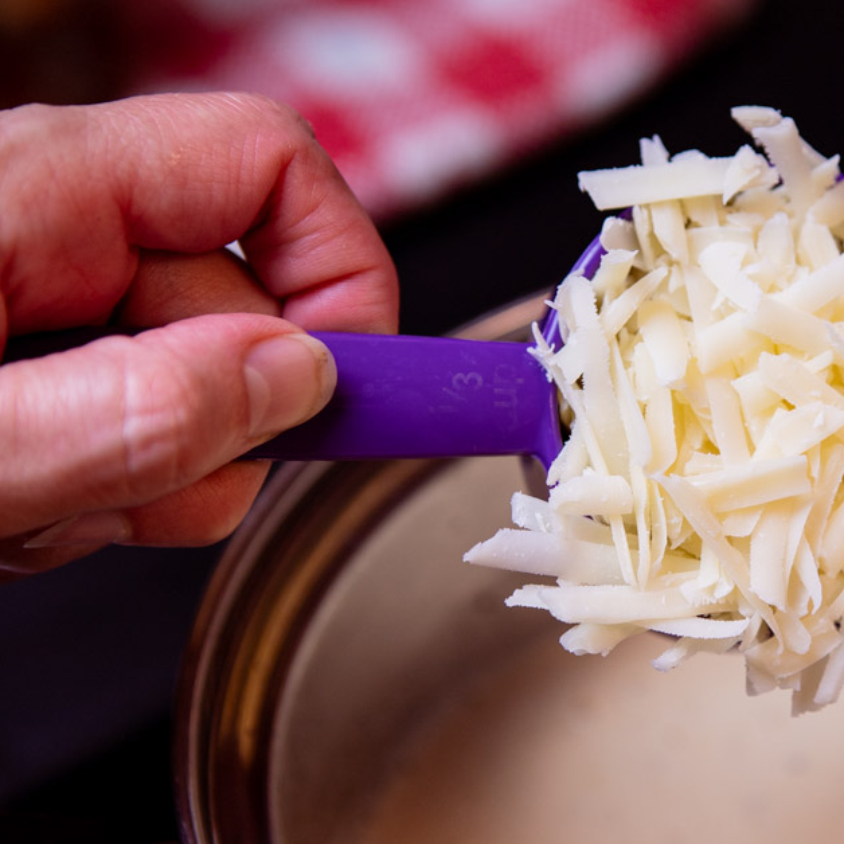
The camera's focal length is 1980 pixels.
The shredded white cheese has a depth from the camera of 25.6 centimeters.
Measured point to point, the purple measuring cup at [413, 393] and the shredded white cheese at [785, 413] are 4.9 centimeters apart.
